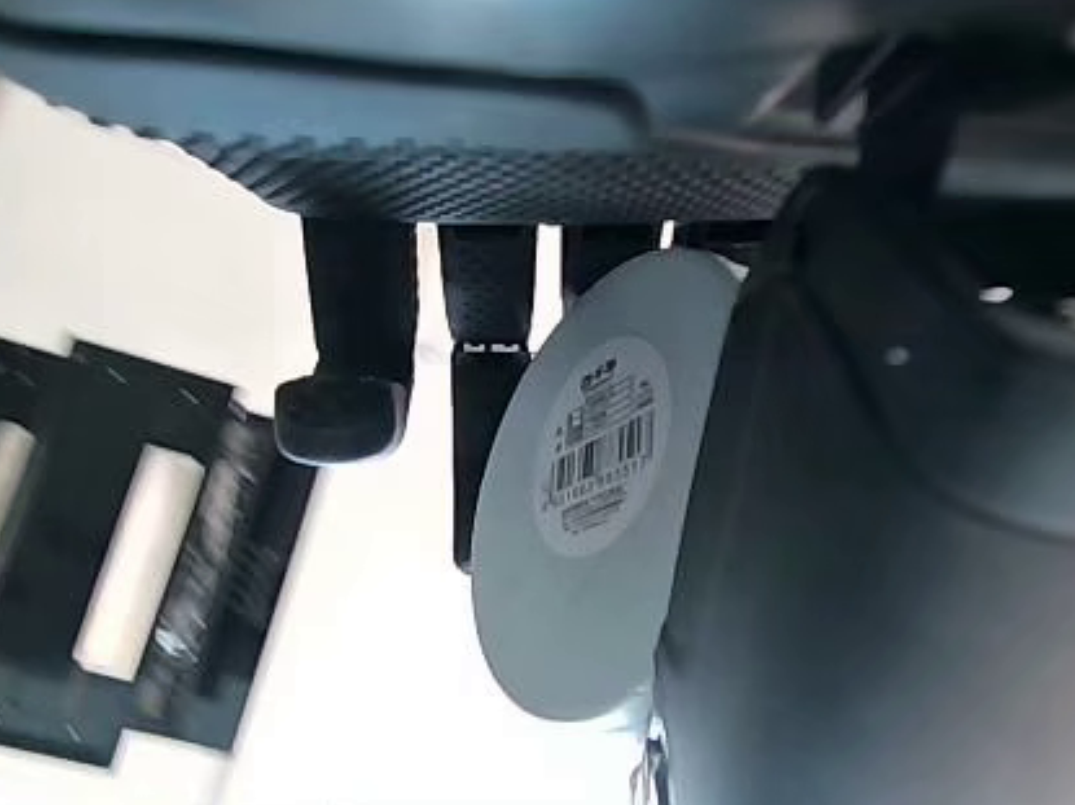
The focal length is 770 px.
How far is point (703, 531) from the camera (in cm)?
6.4
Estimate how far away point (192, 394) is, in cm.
109.7
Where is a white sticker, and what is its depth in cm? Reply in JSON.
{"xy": [610, 420], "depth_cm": 10.0}
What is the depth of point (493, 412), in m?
0.15
